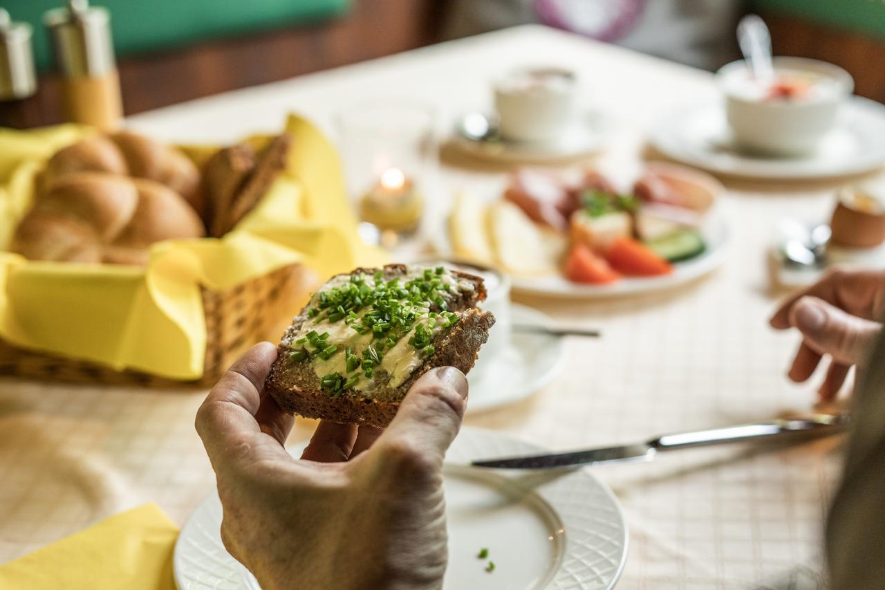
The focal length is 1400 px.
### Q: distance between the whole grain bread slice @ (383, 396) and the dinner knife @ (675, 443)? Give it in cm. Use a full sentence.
The whole grain bread slice @ (383, 396) and the dinner knife @ (675, 443) sit about 21.4 cm from each other.

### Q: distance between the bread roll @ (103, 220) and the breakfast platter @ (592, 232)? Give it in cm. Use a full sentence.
The bread roll @ (103, 220) and the breakfast platter @ (592, 232) sit about 34.5 cm from each other.

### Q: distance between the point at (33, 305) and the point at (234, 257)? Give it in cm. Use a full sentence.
The point at (33, 305) and the point at (234, 257) sit about 12.2 cm from each other.

